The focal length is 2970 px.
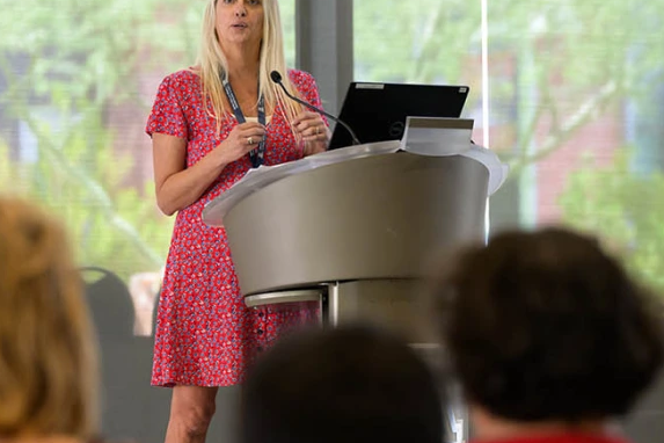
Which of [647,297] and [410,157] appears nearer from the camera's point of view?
[647,297]

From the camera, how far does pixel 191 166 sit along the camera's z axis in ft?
28.0

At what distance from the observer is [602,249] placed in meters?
3.15

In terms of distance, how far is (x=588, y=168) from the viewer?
13.0 m

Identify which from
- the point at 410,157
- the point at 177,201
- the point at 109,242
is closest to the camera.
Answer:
the point at 410,157

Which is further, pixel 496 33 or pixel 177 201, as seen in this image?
pixel 496 33

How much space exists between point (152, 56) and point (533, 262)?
9.01 m

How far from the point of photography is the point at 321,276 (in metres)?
6.87

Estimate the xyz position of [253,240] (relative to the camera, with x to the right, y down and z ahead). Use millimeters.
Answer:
(-194, 47, 7288)

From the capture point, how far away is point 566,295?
306 centimetres

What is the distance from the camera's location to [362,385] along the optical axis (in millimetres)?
2184

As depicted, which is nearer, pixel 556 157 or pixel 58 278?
pixel 58 278

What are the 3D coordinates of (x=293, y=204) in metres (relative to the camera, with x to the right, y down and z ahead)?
(-0.09, -0.04, 6.93)

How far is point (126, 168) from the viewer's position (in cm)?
1199

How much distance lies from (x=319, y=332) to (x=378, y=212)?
451 centimetres

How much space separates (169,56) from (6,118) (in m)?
0.77

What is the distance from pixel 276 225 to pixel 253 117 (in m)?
1.63

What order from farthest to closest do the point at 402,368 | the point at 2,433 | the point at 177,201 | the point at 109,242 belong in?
1. the point at 109,242
2. the point at 177,201
3. the point at 2,433
4. the point at 402,368

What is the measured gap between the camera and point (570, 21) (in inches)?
506

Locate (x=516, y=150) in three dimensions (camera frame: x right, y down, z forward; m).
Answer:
(0.79, -0.30, 12.74)

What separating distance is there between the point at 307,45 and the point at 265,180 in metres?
5.25

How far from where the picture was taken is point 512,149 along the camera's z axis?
12.7m

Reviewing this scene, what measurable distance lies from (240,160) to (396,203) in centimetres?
196
